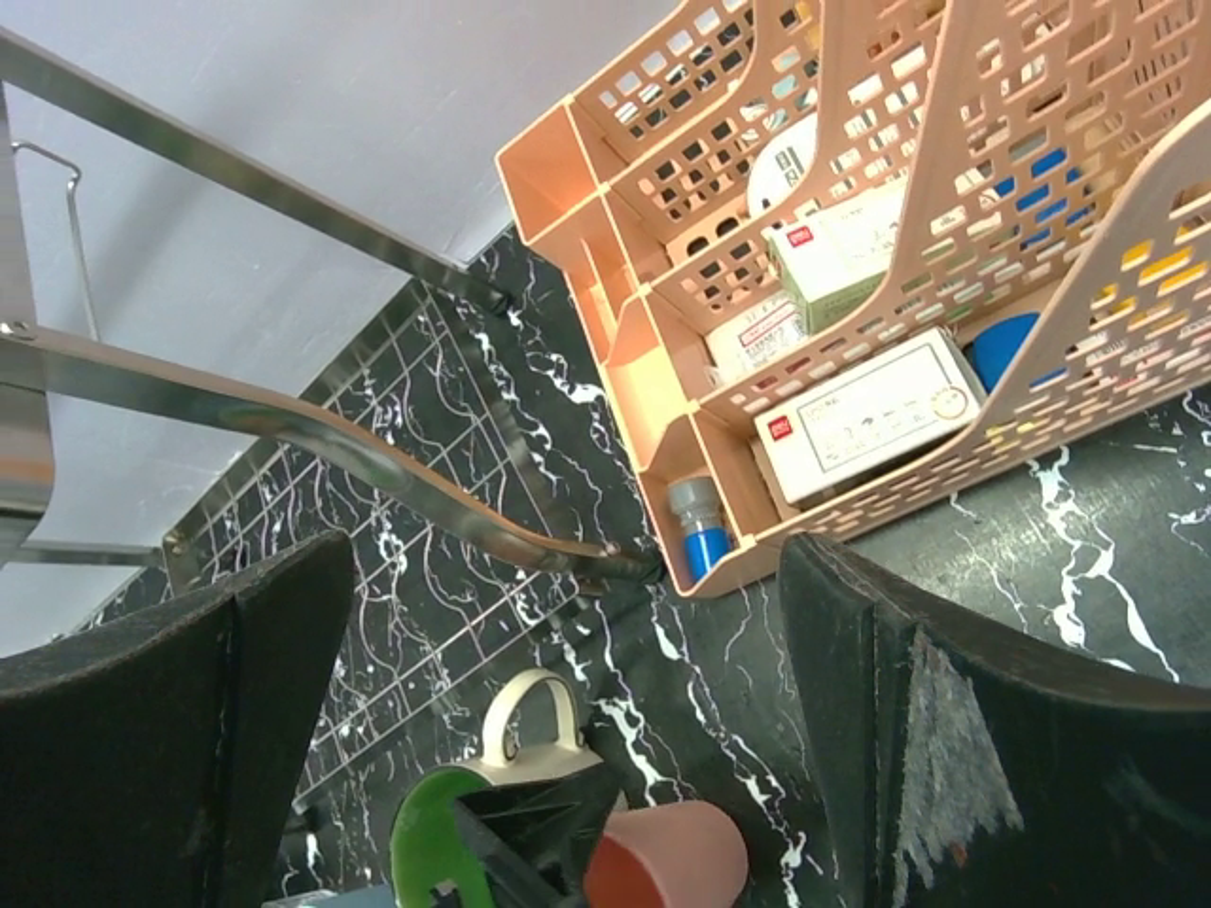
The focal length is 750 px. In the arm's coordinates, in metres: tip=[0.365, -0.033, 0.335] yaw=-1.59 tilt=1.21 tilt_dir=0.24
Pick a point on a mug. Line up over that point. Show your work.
Mug: at (430, 859)
Going straight down, the gripper lands at: (896, 610)
Error right in the picture ≈ -0.259 m
Error up in the picture ≈ -0.141 m
Picture right, in the arm's axes = (cos(yaw), sin(yaw)) = (cos(-1.59), sin(-1.59)) = (-0.019, -1.000)
Picture up, in the arm's axes = (-sin(yaw), cos(yaw)) = (1.000, -0.019)
Move = error right * picture right + error up * picture up = -0.259 * (-0.019, -1.000) + (-0.141) * (1.000, -0.019) = (-0.136, 0.262) m
Goal = tip + move = (0.365, -0.033) + (-0.136, 0.262) = (0.229, 0.229) m
Distance to move = sqrt((-0.136)^2 + 0.262^2) = 0.295 m
Lined up before the move (within 0.02 m)? 0.295 >= 0.02, so no
